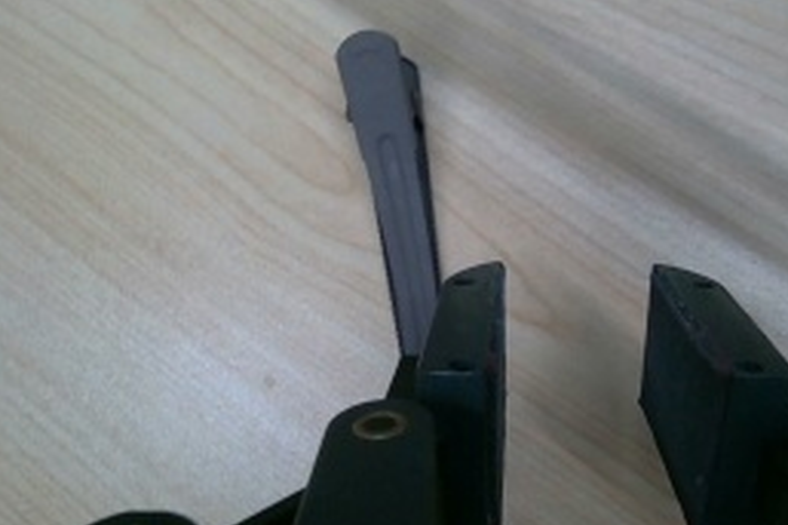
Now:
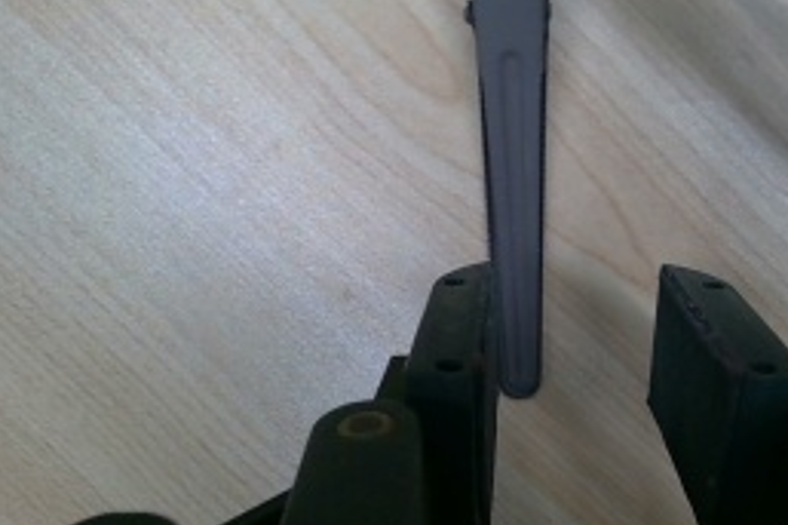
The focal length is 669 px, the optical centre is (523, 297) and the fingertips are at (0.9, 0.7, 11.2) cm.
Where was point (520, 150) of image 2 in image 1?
[407, 214]
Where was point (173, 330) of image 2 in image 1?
[109, 442]
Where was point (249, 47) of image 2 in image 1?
[175, 179]
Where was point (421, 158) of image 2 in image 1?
[327, 245]
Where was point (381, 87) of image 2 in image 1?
[287, 192]
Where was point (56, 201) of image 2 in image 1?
[8, 338]
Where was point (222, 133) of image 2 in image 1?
[152, 254]
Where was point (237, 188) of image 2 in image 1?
[166, 300]
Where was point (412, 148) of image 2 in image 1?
[318, 239]
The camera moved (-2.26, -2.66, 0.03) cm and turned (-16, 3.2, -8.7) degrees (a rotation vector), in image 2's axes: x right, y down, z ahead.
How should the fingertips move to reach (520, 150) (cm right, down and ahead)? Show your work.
Same point in image 1: (407, 214)
Lens distortion: small
With the camera's turn undone = (407, 214) rotated by (16, -3.2, 8.7) degrees = (387, -11)
Shift in y = -11 - 150 = -161 px
Pixels from centre = -11 - 297 = -308 px
Depth = (focal length · move down - pixels from centre · move ahead) / shift = (669 · (-2.66) - (-308) · 0.03) / (-161) = (-1779.54 - (-9.24)) / (-161) = -1770.3 / (-161) = 11.0 cm
Right of the camera = (x - centre x) · depth / focal length = (520 - 523) · 11.0 / 669 = 0.0 cm
Down from the camera = (y - centre y) · depth / focal length = (150 - 297) · 11.0 / 669 = -2.4 cm
From the fingertips = (right, down, depth) - fingertips = (0.0, -2.4, 11.0) - (0.9, 0.7, 11.2) = (-0.9, -3.1, -0.2) cm
Would the fingertips close on that exact spot? no
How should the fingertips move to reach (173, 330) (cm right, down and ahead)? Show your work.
Same point in image 1: (109, 442)
Lens distortion: small
With the camera's turn undone = (109, 442) rotated by (16, -3.2, 8.7) degrees = (56, 187)
Shift in y = 187 - 330 = -143 px
Pixels from centre = 187 - 297 = -110 px
Depth = (focal length · move down - pixels from centre · move ahead) / shift = (669 · (-2.66) - (-110) · 0.03) / (-143) = (-1779.54 - (-3.3)) / (-143) = -1776.24 / (-143) = 12.4 cm
Right of the camera = (x - centre x) · depth / focal length = (173 - 523) · 12.4 / 669 = -6.5 cm
Down from the camera = (y - centre y) · depth / focal length = (330 - 297) · 12.4 / 669 = 0.6 cm
From the fingertips = (right, down, depth) - fingertips = (-6.5, 0.6, 12.4) - (0.9, 0.7, 11.2) = (-7.4, -0.1, 1.2) cm
Would the fingertips close on that exact spot? no
